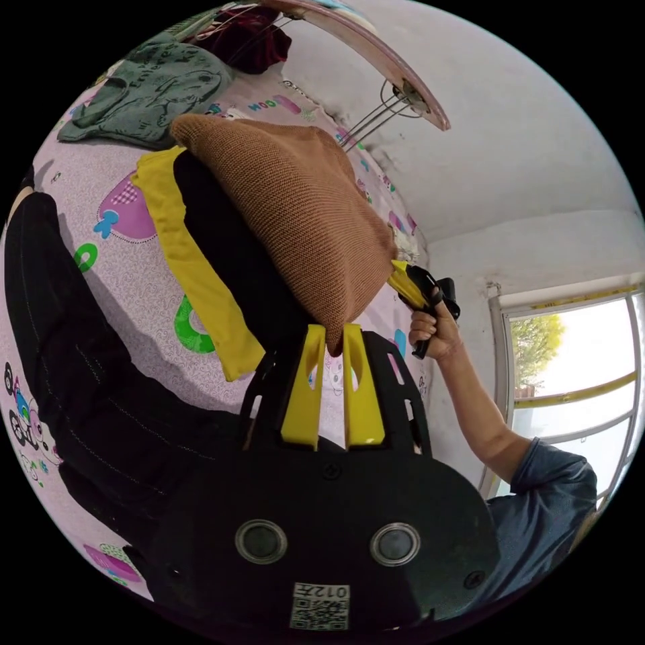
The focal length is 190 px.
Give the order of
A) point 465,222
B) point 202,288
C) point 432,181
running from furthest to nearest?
point 465,222
point 432,181
point 202,288

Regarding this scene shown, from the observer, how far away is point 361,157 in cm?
92.9

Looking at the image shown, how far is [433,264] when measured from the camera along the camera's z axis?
159.9 cm

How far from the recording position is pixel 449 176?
3.172 ft

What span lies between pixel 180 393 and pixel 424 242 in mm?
2101

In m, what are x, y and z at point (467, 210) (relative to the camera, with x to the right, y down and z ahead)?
(1.231, -1.004, 1.171)

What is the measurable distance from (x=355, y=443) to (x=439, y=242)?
212.6 centimetres

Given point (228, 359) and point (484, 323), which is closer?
point (228, 359)

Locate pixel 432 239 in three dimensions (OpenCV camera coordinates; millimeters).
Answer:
(1096, -891, 1638)

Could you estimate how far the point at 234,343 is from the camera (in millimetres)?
263

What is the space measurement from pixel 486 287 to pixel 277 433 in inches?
68.66

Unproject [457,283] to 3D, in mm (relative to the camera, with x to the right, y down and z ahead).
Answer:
(1143, -373, 1370)

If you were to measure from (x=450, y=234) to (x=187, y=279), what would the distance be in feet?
6.875

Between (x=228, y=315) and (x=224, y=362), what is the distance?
0.232ft

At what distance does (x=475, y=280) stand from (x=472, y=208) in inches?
25.18

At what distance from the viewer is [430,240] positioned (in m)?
1.656

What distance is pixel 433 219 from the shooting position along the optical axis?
1407 mm

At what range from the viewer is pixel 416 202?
1.302 metres

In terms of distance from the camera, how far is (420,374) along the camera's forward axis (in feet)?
3.721

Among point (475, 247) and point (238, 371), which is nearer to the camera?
point (238, 371)

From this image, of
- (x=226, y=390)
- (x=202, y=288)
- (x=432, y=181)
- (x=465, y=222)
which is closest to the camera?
(x=202, y=288)

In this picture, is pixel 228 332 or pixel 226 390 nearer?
pixel 228 332

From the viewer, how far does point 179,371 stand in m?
0.257
